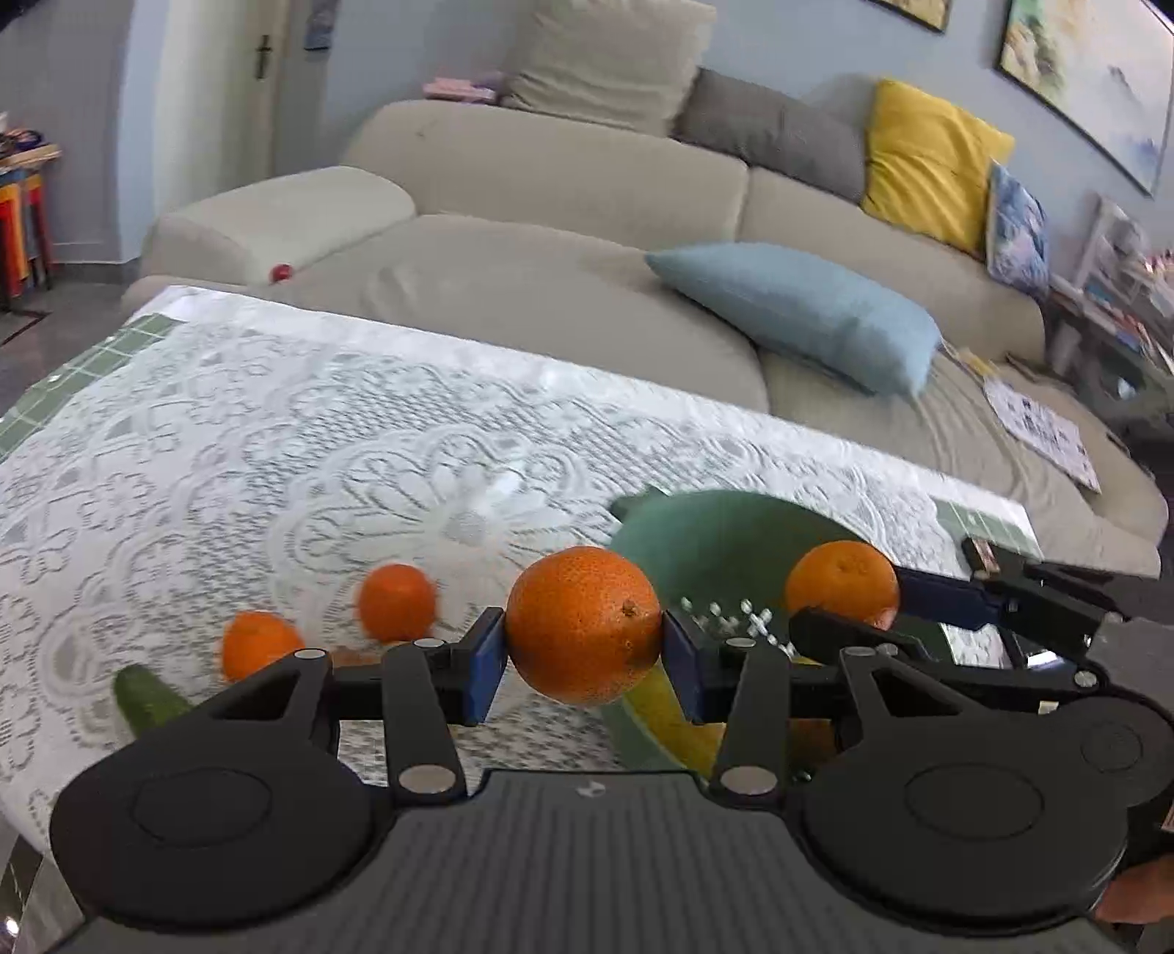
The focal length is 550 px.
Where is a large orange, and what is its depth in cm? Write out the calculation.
Location: (585, 610)
Edge pixels: (583, 547), (583, 704)
Size in pixels = 704 - 547 = 157 px
True size ≈ 4.2 cm
Depth = focal length · true size / size in pixels = 550 · 4.2 / 157 = 14.7 cm
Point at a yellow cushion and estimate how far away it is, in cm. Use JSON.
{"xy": [931, 153], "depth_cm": 98.4}
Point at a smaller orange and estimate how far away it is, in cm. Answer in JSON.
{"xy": [397, 597], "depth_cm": 26.2}
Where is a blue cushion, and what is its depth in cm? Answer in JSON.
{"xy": [789, 299], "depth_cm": 70.9}
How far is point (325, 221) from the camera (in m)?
0.83
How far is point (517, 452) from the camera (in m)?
0.43
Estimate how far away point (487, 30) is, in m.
1.04
